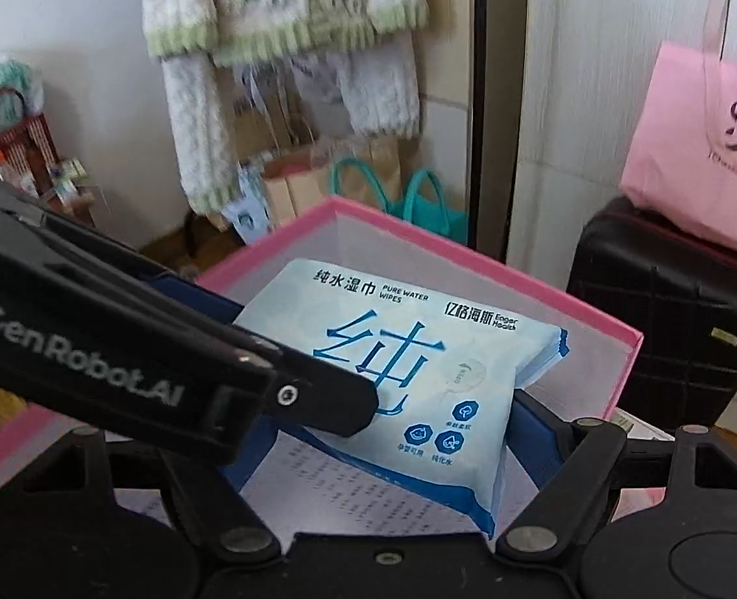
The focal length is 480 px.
Looking at this photo, is the surface at column 633, row 113 or the surface at column 444, row 15 farther from where the picture was taken?
It would be the surface at column 444, row 15.

What's the camera depth reading for the surface at column 156, row 16, in meters?
Somewhere near 0.644 m.

How far does the camera sit from the surface at column 35, row 8, in meters?
That's 0.859 m.

How far does the camera sit from the surface at column 506, row 197, in meters?
Maybe 1.144 m.

